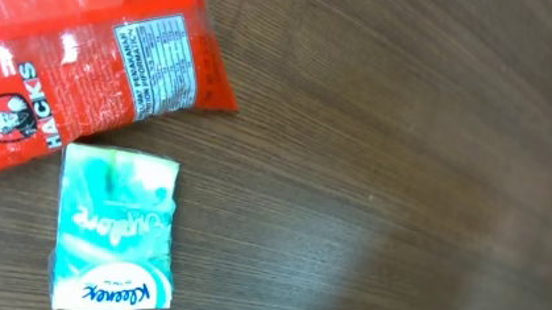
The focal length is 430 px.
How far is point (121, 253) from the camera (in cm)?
18.9
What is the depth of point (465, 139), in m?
0.339
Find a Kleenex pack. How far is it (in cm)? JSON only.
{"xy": [116, 227], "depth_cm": 18.8}
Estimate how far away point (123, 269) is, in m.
0.190
